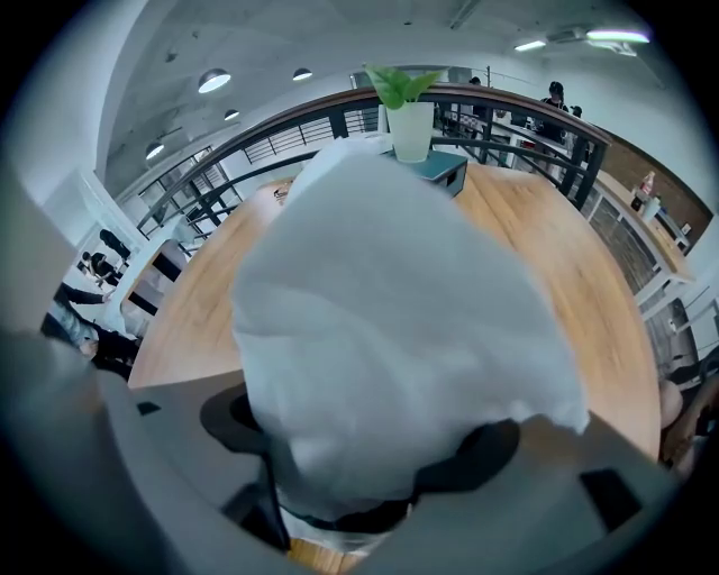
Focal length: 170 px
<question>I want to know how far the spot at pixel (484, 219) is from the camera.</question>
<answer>23.2cm, roughly.</answer>
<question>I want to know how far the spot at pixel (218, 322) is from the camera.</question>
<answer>20.7cm, roughly.</answer>
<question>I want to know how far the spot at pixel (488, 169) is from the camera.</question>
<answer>35.0cm, roughly.</answer>
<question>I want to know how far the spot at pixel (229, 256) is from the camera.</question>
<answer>30.2cm, roughly.</answer>
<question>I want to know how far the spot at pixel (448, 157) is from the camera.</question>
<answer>24.5cm, roughly.</answer>
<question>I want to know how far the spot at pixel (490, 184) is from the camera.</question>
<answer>29.8cm, roughly.</answer>
